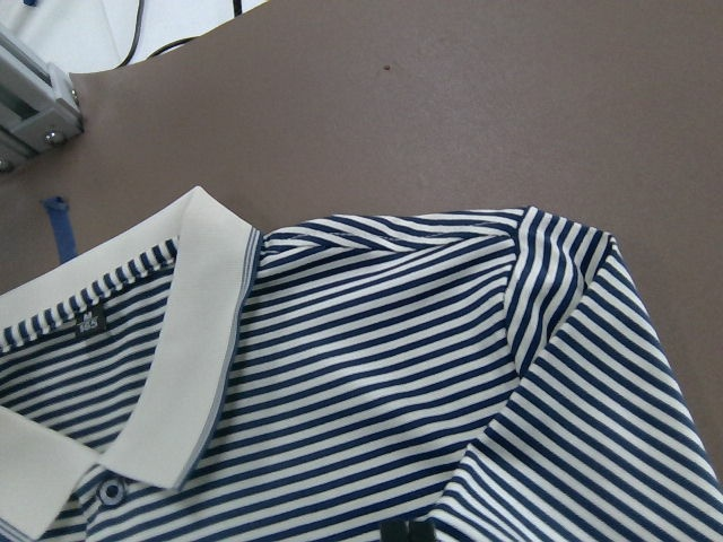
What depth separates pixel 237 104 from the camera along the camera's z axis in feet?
0.91

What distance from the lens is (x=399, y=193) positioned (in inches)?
9.53

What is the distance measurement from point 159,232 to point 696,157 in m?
0.24

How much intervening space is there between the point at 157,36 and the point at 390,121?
1.019 feet

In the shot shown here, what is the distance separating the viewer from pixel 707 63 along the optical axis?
0.23 m

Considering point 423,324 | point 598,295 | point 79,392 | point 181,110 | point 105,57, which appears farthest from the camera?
point 105,57

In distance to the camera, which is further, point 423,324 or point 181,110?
point 181,110

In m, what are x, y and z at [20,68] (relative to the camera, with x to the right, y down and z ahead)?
(-0.162, -0.095, 0.246)

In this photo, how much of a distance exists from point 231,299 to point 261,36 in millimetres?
155

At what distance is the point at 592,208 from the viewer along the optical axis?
0.22m

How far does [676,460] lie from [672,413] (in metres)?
0.01

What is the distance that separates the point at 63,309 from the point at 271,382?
0.11 m

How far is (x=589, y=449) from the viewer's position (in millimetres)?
185

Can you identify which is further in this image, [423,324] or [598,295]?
[423,324]

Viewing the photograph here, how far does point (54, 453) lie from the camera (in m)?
0.22

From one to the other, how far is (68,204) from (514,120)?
23.2cm

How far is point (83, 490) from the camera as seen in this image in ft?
0.70

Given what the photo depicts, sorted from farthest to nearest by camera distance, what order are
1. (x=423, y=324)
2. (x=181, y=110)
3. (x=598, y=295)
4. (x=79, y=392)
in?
(x=181, y=110)
(x=79, y=392)
(x=423, y=324)
(x=598, y=295)

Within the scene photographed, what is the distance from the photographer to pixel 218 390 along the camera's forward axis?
8.44 inches

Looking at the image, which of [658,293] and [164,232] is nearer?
[658,293]

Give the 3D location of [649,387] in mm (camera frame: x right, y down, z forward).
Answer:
(103, 43, 187)

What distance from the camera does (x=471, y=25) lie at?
0.865 feet

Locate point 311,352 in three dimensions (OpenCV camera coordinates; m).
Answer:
(-0.022, 0.035, 0.221)
